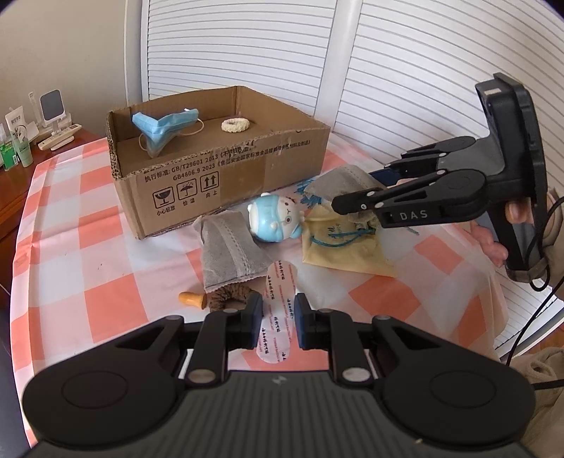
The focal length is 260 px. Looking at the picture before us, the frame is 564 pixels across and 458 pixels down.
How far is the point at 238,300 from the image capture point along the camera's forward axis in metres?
0.206

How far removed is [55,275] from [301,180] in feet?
1.047

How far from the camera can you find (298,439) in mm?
40

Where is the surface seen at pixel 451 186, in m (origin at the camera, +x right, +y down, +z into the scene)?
(0.117, -0.034, 0.148)

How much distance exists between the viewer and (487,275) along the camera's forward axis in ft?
0.892

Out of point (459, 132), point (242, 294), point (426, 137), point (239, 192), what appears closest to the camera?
point (242, 294)

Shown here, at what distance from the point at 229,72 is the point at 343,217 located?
59.1 centimetres

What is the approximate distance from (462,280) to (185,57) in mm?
896

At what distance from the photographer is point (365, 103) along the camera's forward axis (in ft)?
1.516

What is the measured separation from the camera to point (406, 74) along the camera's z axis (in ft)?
1.241

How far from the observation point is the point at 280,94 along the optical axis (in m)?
0.586

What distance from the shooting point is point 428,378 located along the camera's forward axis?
0.172 ft

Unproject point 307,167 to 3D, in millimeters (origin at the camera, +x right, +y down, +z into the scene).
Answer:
(37, -89, 327)

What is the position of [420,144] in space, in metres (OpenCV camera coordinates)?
(0.282, -0.183, 0.446)

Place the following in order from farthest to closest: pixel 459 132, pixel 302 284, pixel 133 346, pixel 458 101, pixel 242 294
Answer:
pixel 459 132 > pixel 458 101 > pixel 302 284 > pixel 242 294 > pixel 133 346

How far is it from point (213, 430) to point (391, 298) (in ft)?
0.735

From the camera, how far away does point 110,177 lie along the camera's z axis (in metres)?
0.314

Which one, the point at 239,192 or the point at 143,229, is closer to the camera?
the point at 143,229

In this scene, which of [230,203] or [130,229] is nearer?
[130,229]

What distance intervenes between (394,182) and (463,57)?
0.338 metres

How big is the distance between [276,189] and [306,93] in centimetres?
36.2

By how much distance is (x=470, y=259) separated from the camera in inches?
11.06

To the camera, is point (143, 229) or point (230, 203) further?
point (230, 203)
